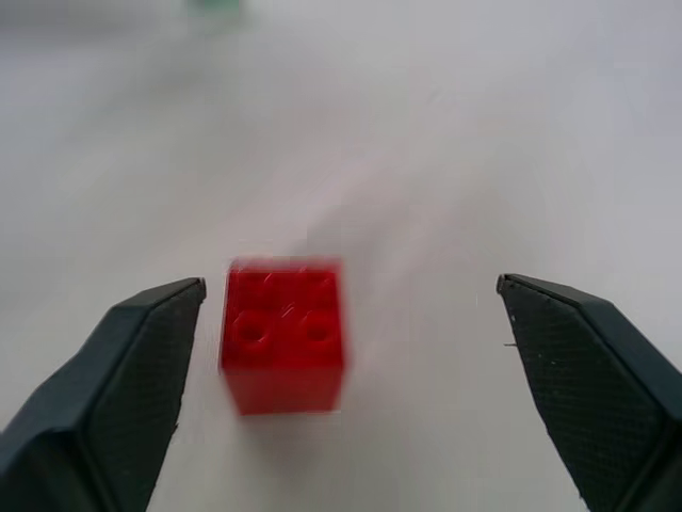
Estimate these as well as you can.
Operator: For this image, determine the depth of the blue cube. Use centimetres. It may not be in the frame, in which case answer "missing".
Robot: missing
Operator: Find a red cube. Give the pixel, then the depth in centimetres. It may not be in the frame, in which case answer "missing".
Robot: (283, 334), 10.5 centimetres
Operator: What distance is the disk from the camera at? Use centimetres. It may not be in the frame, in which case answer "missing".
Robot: missing
